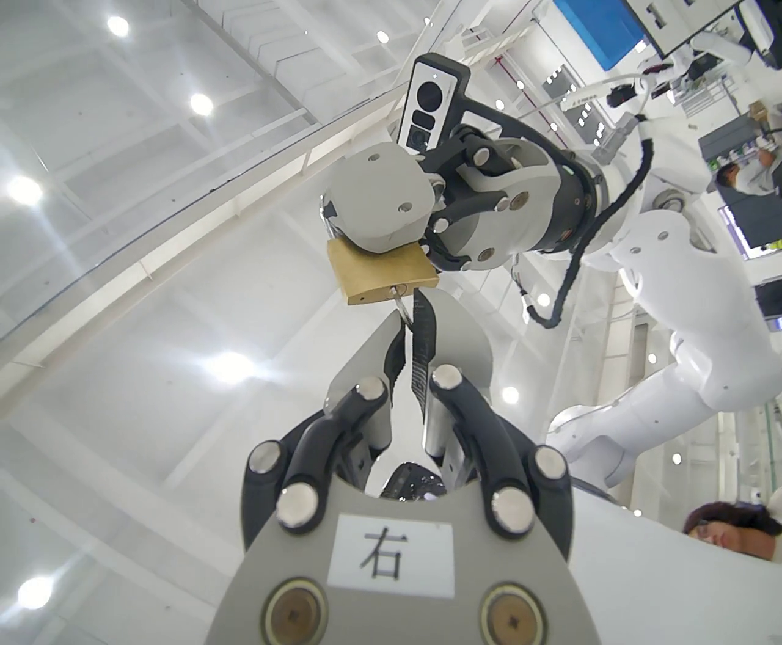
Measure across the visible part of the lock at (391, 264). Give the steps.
Real size ≈ 4.1 cm
Endpoints: (334, 274), (427, 259)
Apparent size = √((427 − 334)² + (274 − 259)²) = 94 px
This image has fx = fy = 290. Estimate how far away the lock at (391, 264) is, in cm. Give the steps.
Depth = focal length × real size ÷ apparent size = 290 × 4.1 ÷ 94 = 12.6 cm
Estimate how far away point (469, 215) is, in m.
0.133
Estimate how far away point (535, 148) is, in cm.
15.2
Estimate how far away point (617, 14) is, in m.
1.187
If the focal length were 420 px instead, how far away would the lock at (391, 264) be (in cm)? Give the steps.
Depth = focal length × real size ÷ apparent size = 420 × 4.1 ÷ 94 = 18.3 cm
